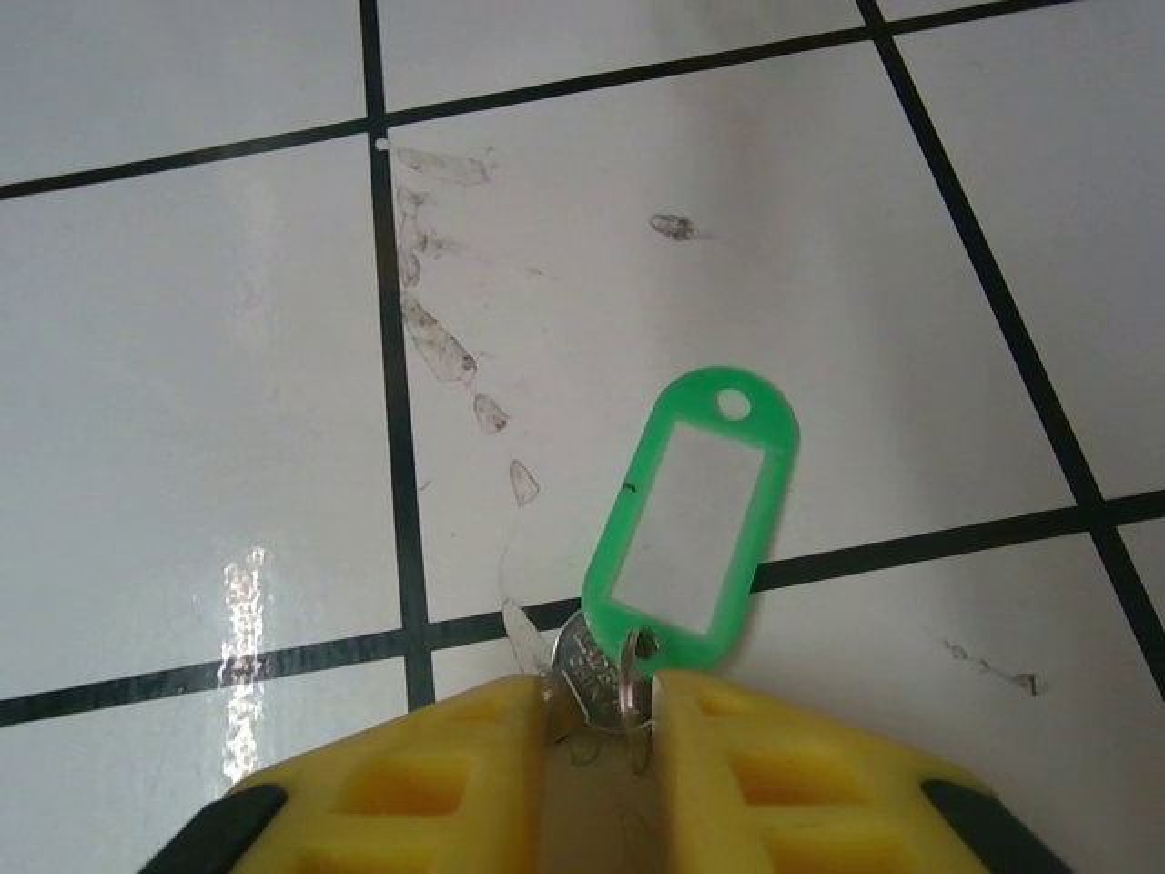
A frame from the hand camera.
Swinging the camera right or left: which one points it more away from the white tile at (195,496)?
right
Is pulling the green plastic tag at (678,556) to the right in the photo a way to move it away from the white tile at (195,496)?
yes
